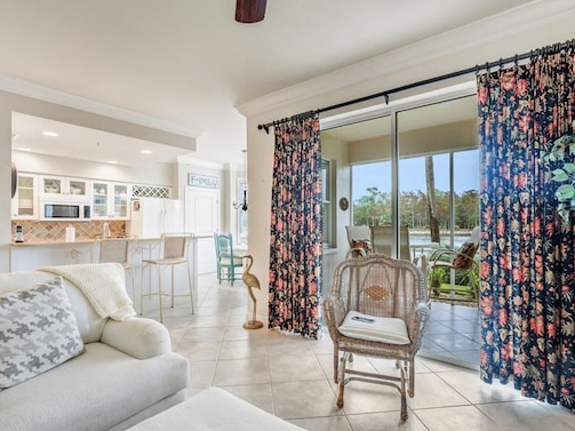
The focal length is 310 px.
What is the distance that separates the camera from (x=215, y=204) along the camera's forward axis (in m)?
8.13

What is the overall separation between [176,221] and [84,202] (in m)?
1.80

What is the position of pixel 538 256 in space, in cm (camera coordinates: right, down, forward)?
(169, 28, 215)

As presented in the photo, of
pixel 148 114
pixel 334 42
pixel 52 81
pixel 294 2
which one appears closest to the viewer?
pixel 294 2

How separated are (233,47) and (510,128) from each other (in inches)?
89.9

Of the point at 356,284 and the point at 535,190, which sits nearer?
the point at 535,190

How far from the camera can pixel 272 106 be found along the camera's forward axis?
12.5ft

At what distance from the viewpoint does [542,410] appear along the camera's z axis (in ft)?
6.91

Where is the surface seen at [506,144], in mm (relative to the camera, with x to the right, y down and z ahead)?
(1592, -516, 2303)

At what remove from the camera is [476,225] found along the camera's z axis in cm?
281

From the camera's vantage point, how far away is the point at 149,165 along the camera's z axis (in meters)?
6.97

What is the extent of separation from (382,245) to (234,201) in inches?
224

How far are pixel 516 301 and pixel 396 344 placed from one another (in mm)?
927

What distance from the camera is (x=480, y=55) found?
2.50m

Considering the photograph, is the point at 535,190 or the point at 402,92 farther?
the point at 402,92

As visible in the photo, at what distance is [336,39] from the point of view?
262 centimetres

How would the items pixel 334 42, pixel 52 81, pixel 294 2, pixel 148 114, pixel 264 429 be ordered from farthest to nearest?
pixel 148 114 > pixel 52 81 > pixel 334 42 > pixel 294 2 > pixel 264 429

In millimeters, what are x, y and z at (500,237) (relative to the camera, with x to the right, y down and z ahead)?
(1544, 157, 2315)

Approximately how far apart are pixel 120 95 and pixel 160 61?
3.66 feet

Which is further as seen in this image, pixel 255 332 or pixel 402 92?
pixel 255 332

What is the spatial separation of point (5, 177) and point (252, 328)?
3.13 meters

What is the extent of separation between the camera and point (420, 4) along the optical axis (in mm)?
2192

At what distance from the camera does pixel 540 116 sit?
2.17 metres
